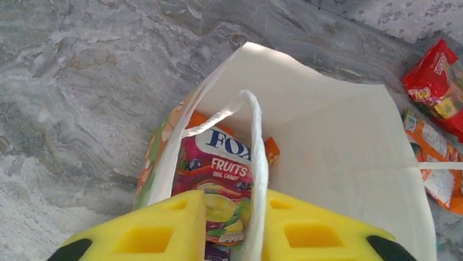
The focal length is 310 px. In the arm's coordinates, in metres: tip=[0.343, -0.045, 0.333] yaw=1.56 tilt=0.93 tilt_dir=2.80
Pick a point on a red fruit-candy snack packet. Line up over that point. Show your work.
Red fruit-candy snack packet: pixel (222, 171)
Where the gripper would land: (118, 218)
Offset right in the image: about 0.091 m
Offset up in the image: about 0.046 m
Image right, in the arm's axes = (cos(yaw), sin(yaw)) = (cos(1.56), sin(1.56)) = (0.011, 1.000)
Image up, in the arm's axes = (-sin(yaw), cos(yaw)) = (-1.000, 0.011)
Move = offset right * image right + offset up * image up = 0.091 * (0.011, 1.000) + 0.046 * (-1.000, 0.011) = (-0.045, 0.092) m
Target = tip + move = (0.343, -0.045) + (-0.045, 0.092) = (0.298, 0.047) m
Distance to move = sqrt((-0.045)^2 + 0.092^2) = 0.102 m
Lined up to begin with (within 0.02 m)? 0.102 >= 0.02, so no
